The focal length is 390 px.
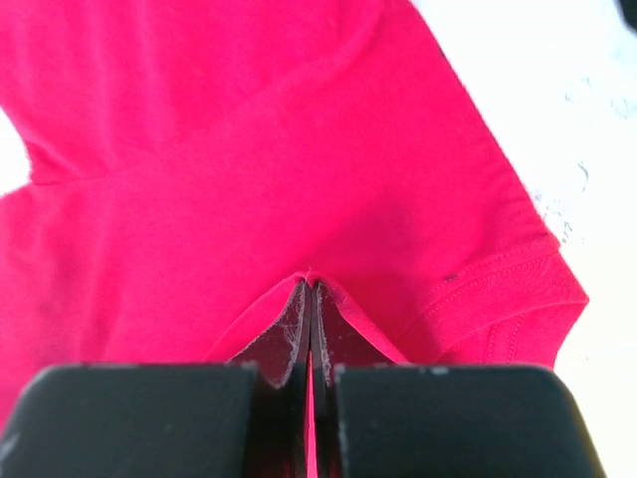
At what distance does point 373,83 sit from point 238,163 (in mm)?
68

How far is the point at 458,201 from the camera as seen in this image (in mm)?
156

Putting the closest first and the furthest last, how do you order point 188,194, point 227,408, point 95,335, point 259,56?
point 227,408 < point 259,56 < point 188,194 < point 95,335

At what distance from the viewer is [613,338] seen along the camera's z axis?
0.156 meters

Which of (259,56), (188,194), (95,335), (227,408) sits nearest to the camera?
(227,408)

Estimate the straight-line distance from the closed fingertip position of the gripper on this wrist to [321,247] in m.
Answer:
0.029

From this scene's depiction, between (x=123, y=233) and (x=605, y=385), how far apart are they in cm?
23.1

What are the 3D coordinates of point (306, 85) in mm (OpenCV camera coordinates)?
(-4, -64, 161)

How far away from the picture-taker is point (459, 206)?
15.6 centimetres

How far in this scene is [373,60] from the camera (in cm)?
15.4

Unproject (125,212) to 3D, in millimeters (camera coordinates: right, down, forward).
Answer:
(-96, -14, 195)

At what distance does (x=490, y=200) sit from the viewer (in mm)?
153

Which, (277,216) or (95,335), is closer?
(277,216)

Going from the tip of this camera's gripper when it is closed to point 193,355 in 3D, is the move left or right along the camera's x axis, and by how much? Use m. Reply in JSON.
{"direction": "left", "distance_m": 0.061}

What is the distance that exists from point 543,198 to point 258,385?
0.151 meters

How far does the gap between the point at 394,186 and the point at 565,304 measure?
83 mm

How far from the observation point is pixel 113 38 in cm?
18.2

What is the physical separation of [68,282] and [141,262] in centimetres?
5.1

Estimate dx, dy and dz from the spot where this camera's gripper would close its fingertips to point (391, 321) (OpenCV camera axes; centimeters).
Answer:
(3.4, 1.4, 1.7)

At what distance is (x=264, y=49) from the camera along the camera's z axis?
0.163 meters

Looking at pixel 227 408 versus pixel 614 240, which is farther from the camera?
pixel 614 240

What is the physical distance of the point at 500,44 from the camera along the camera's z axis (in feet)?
0.474

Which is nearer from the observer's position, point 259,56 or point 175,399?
point 175,399

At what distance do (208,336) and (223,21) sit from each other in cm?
14.6

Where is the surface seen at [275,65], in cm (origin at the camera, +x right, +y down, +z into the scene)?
(-1.7, -7.3, 16.3)

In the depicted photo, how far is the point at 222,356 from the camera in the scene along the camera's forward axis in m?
0.195

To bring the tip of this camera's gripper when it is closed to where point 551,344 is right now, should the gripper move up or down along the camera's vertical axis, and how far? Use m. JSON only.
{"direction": "down", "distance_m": 0.022}
